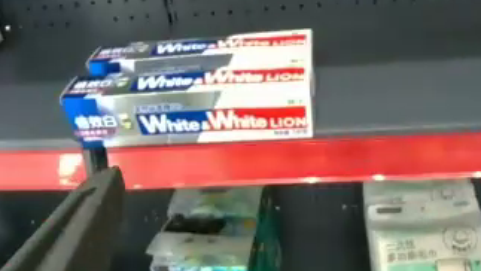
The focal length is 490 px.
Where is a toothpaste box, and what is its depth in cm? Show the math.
Location: (225, 104)
Edge pixels: (66, 112), (310, 101)
Size in pixels = sqrt((310 - 66)^2 + (112 - 101)^2) = 244 px
True size ≈ 21.8 cm
Depth = focal length * true size / size in pixels = 490 * 21.8 / 244 = 43.8 cm
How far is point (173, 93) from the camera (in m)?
0.410
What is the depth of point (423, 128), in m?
0.413
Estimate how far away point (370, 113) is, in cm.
43.1
